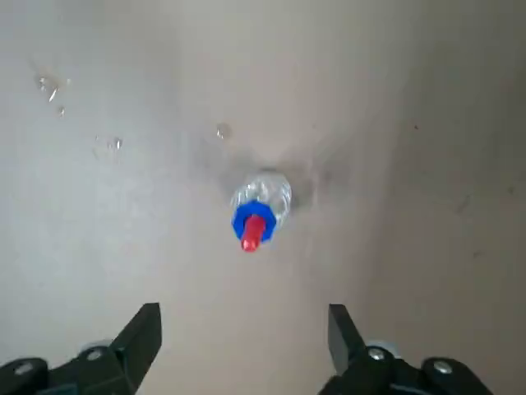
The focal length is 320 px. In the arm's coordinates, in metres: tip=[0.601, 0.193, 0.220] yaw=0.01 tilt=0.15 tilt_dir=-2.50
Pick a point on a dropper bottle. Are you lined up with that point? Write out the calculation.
Dropper bottle: pixel (259, 209)
Where the gripper would land: (269, 240)
Gap right in the image ≈ -0.008 m
Gap up in the image ≈ 0.025 m
Image right, in the arm's axes = (cos(yaw), sin(yaw)) = (cos(0.01), sin(0.01)) = (1.000, 0.010)
Image up, in the arm's axes = (-sin(yaw), cos(yaw)) = (-0.010, 1.000)
Move = gap right × image right + gap up × image up = -0.008 × (1.000, 0.010) + 0.025 × (-0.010, 1.000) = (-0.008, 0.025) m
New position = tip + move = (0.601, 0.193) + (-0.008, 0.025) = (0.593, 0.218) m
Length of the move = √((-0.008)² + 0.025²) = 0.026 m
Lined up (within 0.02 m)? 0.026 ≥ 0.02, so no
